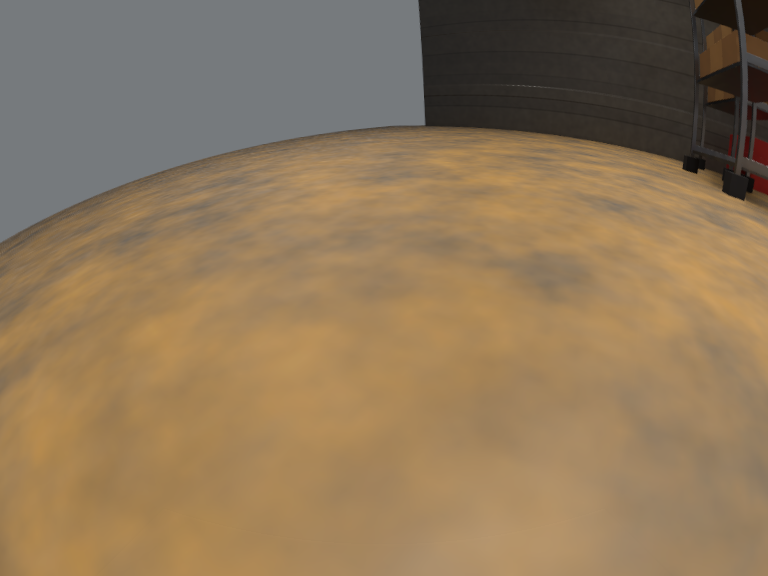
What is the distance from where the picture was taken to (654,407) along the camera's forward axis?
0.538ft

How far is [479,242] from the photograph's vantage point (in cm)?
42.6

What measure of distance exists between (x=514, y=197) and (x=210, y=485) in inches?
27.27

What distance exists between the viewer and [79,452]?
0.144 m

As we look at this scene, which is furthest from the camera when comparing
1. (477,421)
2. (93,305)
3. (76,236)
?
(76,236)

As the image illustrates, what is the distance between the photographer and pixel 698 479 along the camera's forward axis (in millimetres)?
107

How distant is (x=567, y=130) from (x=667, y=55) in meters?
2.036

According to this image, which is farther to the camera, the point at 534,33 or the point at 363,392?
the point at 534,33

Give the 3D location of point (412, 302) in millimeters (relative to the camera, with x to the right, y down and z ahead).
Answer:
(27, 14, 306)

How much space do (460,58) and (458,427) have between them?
556.1cm

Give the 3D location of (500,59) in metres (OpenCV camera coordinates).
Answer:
(1.746, -3.426, 3.840)

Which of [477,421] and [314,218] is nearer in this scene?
[477,421]

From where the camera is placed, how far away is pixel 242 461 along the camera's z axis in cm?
16.2

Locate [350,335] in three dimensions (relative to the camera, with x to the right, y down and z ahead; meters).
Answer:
(-0.028, 0.039, 0.268)

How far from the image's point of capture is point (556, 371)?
8.33 inches

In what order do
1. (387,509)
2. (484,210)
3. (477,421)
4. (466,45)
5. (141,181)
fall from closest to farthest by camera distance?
(387,509), (477,421), (484,210), (141,181), (466,45)

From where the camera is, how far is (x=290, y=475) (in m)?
0.156

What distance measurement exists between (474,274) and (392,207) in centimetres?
29.1

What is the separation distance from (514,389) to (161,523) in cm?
23.7

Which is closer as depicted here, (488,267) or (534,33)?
(488,267)

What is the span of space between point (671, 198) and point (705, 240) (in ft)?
1.466

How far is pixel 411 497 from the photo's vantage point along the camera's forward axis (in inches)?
5.65

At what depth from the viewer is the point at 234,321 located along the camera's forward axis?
0.961 feet
